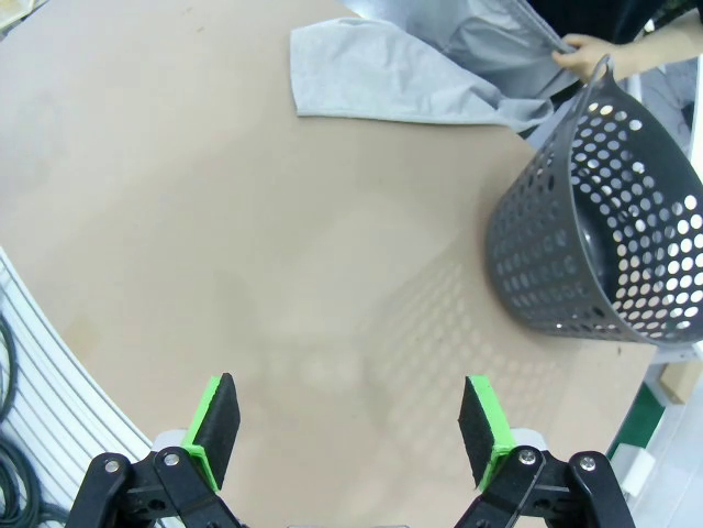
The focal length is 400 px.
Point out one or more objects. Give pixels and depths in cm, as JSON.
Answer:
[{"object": "grey pants", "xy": [385, 72], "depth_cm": 48.2}]

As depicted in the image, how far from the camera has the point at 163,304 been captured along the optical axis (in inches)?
14.91

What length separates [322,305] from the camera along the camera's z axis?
1.328 feet

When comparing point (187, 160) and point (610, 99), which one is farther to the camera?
point (187, 160)

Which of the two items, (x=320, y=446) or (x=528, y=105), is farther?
(x=528, y=105)

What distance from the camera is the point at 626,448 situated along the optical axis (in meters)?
1.129

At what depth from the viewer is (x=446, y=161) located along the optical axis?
1.522ft

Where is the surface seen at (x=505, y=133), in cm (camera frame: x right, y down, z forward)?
(20.9, -18.8, 48.9)

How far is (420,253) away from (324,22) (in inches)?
14.18

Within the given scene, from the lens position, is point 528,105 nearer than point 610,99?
No

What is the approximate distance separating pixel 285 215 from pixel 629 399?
0.522 m

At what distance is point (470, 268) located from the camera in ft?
1.440

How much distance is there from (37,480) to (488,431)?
19.43 inches

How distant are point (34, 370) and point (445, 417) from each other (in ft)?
1.526

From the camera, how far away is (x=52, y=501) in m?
0.307

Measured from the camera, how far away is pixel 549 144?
301 mm

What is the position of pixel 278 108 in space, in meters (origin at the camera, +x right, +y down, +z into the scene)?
(-0.088, -0.198, 0.448)

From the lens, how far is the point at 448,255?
1.437 feet
